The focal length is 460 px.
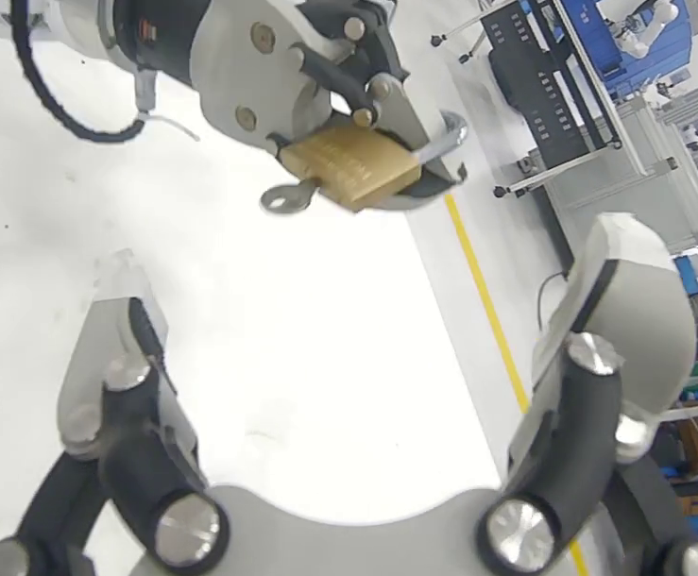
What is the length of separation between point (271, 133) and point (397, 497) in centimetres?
38.3

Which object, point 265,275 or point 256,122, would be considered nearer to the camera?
point 256,122

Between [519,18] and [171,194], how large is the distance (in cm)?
295.7

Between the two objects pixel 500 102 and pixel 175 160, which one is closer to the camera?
pixel 175 160

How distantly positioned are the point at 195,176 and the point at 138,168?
0.171 ft

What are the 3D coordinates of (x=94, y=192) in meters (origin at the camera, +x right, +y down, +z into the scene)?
(-0.185, -0.069, 0.324)

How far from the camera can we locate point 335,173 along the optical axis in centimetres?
16.9

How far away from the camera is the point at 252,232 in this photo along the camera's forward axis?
0.421 metres

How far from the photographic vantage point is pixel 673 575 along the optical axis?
68 millimetres

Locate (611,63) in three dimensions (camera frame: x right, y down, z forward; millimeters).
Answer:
(1385, -1154, 2209)

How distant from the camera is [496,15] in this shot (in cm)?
264.8

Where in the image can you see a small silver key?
(283, 198)

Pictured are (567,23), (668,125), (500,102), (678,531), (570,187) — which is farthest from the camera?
(500,102)

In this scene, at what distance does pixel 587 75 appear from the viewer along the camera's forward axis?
7.119ft

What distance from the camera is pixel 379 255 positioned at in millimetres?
547

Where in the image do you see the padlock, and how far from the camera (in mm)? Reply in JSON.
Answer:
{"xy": [349, 168], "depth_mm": 169}

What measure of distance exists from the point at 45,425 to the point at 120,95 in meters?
0.256

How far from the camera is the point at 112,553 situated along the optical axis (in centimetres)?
28.0

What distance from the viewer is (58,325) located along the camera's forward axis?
11.31 inches
